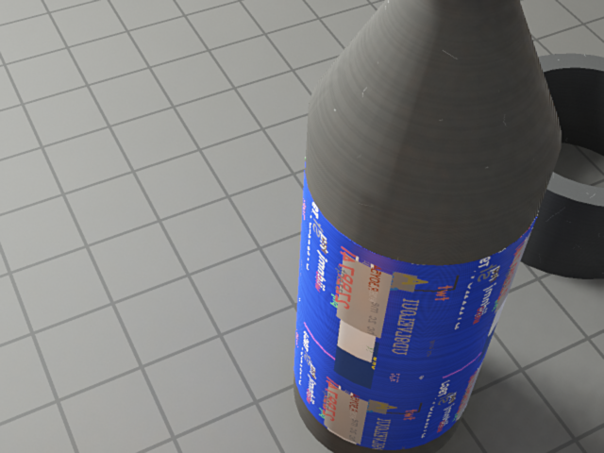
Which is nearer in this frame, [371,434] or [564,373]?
[371,434]

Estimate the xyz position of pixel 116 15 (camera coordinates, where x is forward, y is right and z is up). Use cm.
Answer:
(49.2, -10.5, 12.0)

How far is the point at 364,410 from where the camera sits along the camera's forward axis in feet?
0.957

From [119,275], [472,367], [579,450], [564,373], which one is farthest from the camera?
[119,275]

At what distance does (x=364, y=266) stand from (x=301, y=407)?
11.0cm

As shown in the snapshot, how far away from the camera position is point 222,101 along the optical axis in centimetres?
44.9

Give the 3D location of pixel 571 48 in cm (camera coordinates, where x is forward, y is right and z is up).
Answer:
(48.7, 15.1, 10.0)

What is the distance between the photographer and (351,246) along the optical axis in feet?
0.766

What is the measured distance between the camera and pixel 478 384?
0.347m

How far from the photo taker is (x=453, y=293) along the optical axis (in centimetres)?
23.8

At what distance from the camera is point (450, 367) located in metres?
0.273

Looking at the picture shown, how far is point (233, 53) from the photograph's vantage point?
47.4cm

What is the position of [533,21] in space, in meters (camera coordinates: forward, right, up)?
(0.502, 0.134, 0.119)

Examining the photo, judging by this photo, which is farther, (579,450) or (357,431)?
(579,450)

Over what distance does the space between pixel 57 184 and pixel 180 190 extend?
5.8 cm

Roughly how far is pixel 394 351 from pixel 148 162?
20.0cm

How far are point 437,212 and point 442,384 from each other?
8.8 centimetres

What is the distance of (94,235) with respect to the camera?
389mm

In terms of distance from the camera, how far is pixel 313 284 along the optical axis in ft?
0.868

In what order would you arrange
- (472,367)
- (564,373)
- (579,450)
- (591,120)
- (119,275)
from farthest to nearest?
(591,120) → (119,275) → (564,373) → (579,450) → (472,367)

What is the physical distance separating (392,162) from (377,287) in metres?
0.044

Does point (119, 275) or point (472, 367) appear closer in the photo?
point (472, 367)

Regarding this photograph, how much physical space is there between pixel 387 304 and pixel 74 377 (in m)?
0.155
